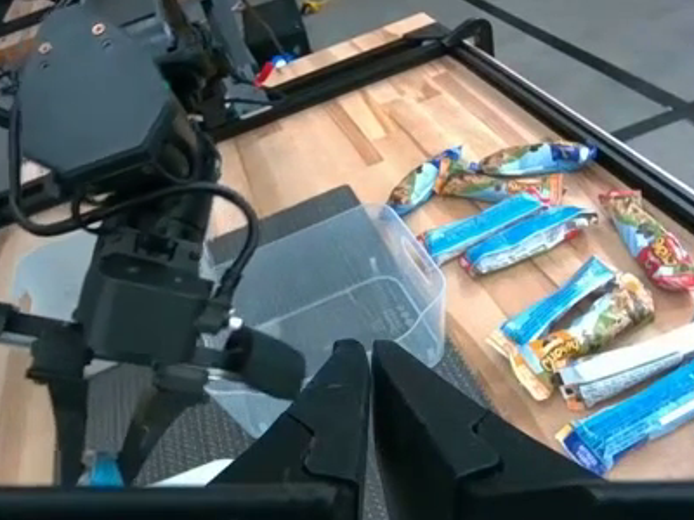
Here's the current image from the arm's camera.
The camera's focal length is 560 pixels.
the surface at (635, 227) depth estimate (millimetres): 496
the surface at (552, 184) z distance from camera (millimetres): 566
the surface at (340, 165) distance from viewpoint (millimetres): 713
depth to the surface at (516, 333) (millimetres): 444
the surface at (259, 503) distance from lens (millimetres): 34
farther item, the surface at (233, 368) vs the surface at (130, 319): surface at (233, 368)
